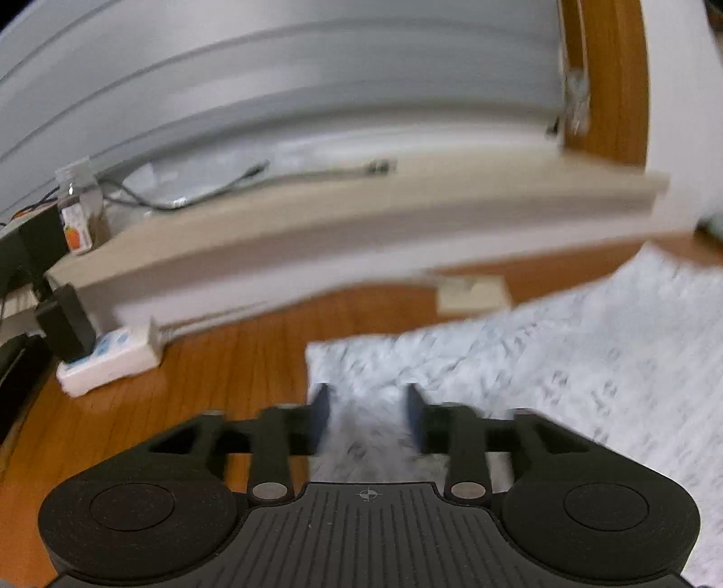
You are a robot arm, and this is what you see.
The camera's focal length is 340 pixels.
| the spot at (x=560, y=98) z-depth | 341 millimeters |
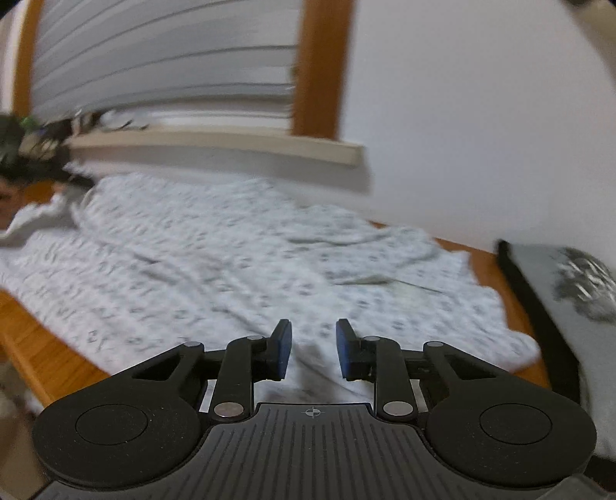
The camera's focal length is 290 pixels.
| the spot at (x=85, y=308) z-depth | 182 millimeters |
